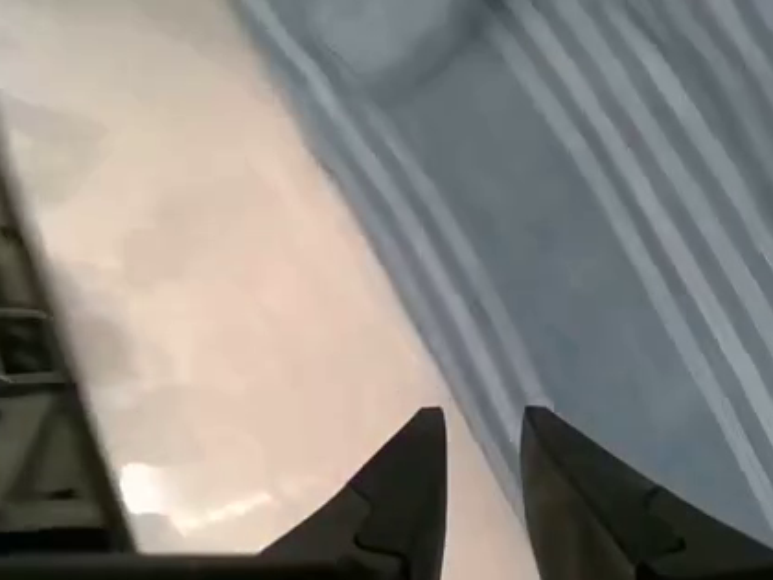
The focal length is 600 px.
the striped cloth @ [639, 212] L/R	Right.
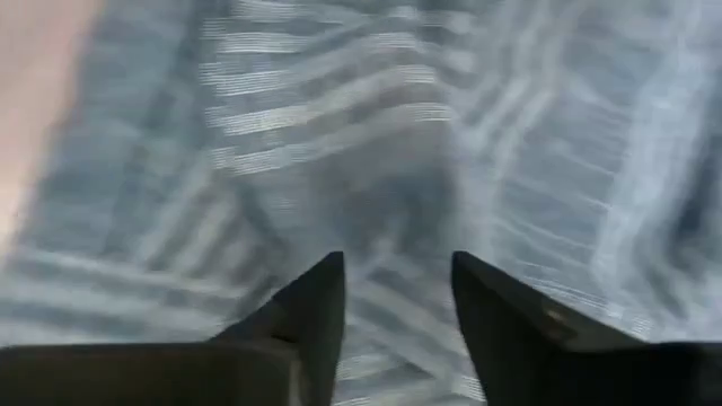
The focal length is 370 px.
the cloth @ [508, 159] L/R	Right.
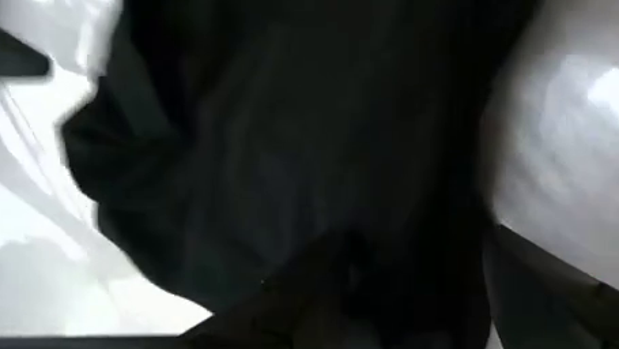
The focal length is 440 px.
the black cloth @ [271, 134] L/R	Left.
